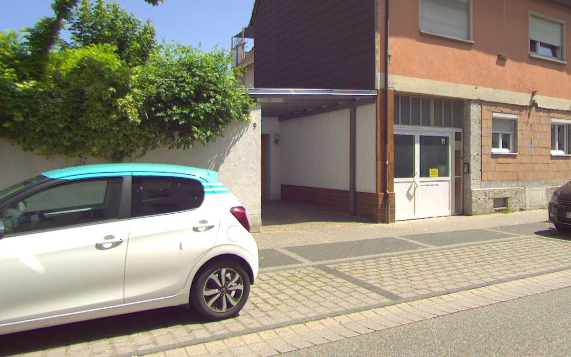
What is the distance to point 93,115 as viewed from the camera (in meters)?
7.30

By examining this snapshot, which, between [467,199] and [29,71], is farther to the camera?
[467,199]

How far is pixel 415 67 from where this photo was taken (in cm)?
1122

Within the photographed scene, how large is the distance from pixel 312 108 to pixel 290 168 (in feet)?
7.55

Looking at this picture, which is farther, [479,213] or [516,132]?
[516,132]

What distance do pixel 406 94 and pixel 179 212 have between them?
8.82 metres

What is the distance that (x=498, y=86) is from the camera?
42.4 feet

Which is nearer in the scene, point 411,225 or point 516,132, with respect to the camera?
point 411,225

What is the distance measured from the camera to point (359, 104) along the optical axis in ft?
36.3

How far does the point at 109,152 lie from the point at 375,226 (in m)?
5.65

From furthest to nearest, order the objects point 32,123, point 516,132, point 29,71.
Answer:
1. point 516,132
2. point 29,71
3. point 32,123

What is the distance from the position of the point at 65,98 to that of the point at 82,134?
627mm

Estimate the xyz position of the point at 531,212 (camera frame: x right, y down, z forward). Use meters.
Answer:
(7.10, 0.93, 12.33)

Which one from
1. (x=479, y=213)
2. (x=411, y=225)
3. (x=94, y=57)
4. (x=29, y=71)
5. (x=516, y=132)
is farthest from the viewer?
(x=516, y=132)

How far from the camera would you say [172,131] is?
27.4ft

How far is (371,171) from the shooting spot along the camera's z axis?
1080cm

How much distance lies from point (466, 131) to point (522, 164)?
281cm

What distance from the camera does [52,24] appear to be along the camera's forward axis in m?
7.58

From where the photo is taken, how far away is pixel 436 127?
1207 centimetres

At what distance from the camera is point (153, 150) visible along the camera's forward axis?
8.24 meters

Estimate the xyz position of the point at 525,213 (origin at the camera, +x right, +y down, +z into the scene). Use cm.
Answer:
(679, 94, 1210)

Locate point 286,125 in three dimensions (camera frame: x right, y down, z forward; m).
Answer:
(0.05, -1.71, 14.44)

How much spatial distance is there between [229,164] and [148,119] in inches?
74.1
